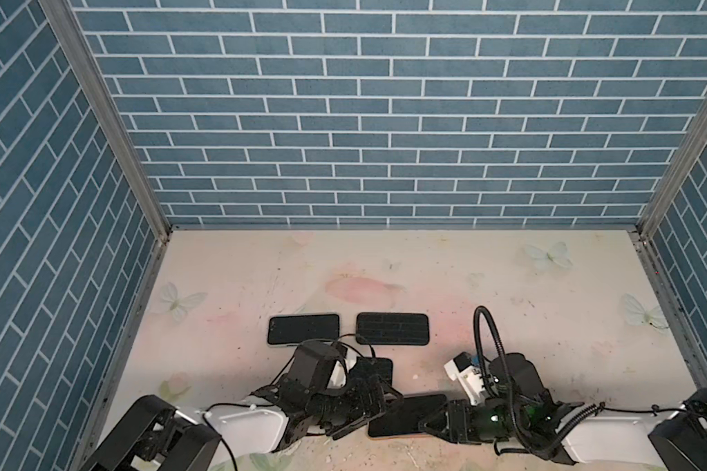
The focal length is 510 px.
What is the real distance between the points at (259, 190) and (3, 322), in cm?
58.3
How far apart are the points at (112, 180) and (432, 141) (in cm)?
67.9
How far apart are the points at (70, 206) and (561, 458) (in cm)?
91.7
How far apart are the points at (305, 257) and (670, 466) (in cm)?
85.8
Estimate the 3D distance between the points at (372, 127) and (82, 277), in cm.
63.2
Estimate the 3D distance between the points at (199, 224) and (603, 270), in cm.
98.1
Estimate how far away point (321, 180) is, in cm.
116.8
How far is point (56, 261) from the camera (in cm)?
86.9
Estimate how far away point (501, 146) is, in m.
1.091
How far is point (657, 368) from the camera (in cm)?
101.3
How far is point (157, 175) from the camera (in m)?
1.155
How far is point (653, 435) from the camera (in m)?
0.504
